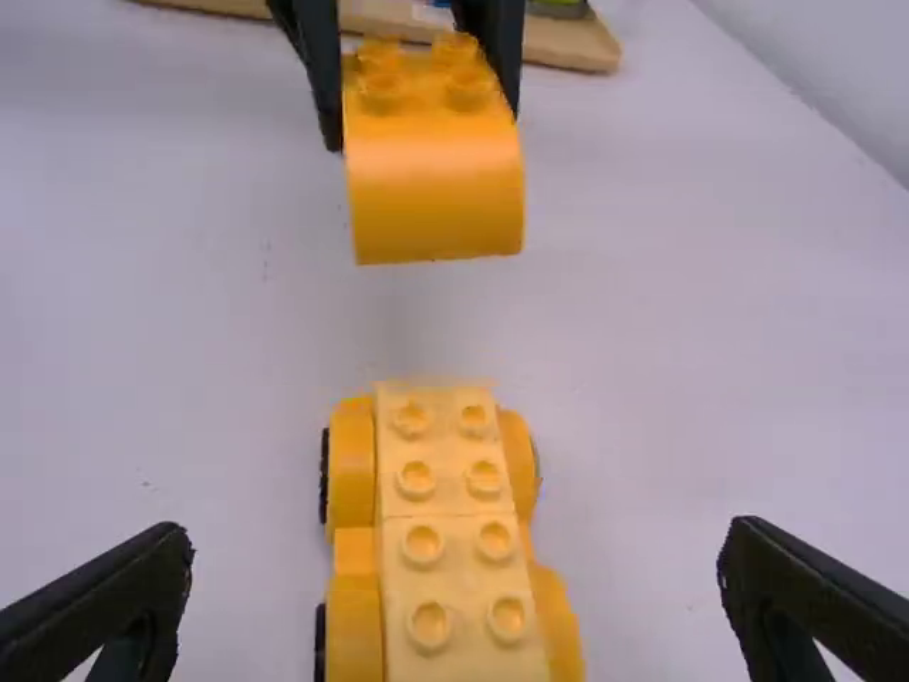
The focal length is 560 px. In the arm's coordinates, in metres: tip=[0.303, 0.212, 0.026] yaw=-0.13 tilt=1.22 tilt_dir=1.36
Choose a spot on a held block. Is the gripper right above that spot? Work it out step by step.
Held block: at (436, 176)
Spot straight below the gripper: (436, 599)
Offset right in the picture ≈ -0.013 m
Offset up in the picture ≈ 0.047 m
Picture right, in the arm's axes = (cos(yaw), sin(yaw)) = (cos(-0.13), sin(-0.13)) = (0.992, -0.130)
Picture up, in the arm's axes = (-sin(yaw), cos(yaw)) = (0.130, 0.992)
Move = offset right * picture right + offset up * picture up = -0.013 * (0.992, -0.130) + 0.047 * (0.130, 0.992) = (-0.007, 0.048) m
New position = tip + move = (0.303, 0.212) + (-0.007, 0.048) = (0.296, 0.260) m
Length of the move = sqrt((-0.007)^2 + 0.048^2) = 0.049 m
Lined up (within 0.02 m)? 0.049 >= 0.02, so no
